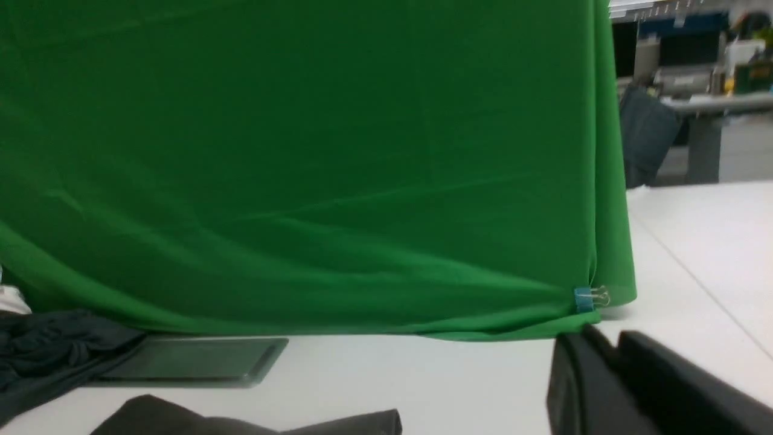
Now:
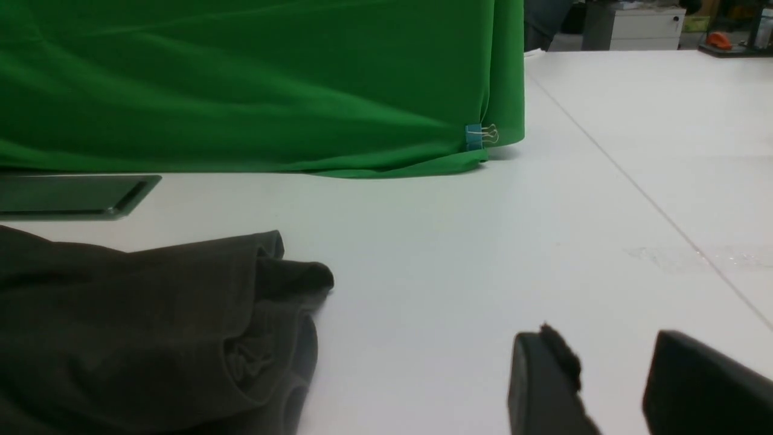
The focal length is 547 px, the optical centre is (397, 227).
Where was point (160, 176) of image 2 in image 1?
[287, 339]
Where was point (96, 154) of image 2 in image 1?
[234, 320]
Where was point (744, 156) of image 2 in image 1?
out of view
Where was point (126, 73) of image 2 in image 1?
[264, 250]
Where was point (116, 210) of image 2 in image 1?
[250, 377]
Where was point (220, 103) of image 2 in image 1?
[342, 273]
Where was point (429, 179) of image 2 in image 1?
[540, 343]
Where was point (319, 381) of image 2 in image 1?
out of view
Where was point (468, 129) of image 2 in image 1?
[578, 292]
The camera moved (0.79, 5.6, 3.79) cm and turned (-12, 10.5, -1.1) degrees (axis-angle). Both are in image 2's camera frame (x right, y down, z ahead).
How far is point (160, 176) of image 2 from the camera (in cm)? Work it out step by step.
In image 1: (287, 339)
Lens distortion: small
Corrected for the turn = (287, 339) rotated by (12, -10.5, 1.1) degrees = (180, 222)
Disparity in y = 222 - 176 = 46 px
Pixels from centre = 222 - 227 = -5 px
Depth = (focal length * move down - pixels from centre * move ahead) / disparity = (547 * 5.6 - (-5) * 3.79) / 46 = (3063.2 - (-18.95)) / 46 = 3082.15 / 46 = 67.0 cm
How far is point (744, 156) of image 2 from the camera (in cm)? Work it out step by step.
In image 1: out of view, so can't triangulate
Depth ≈ 70.9 cm
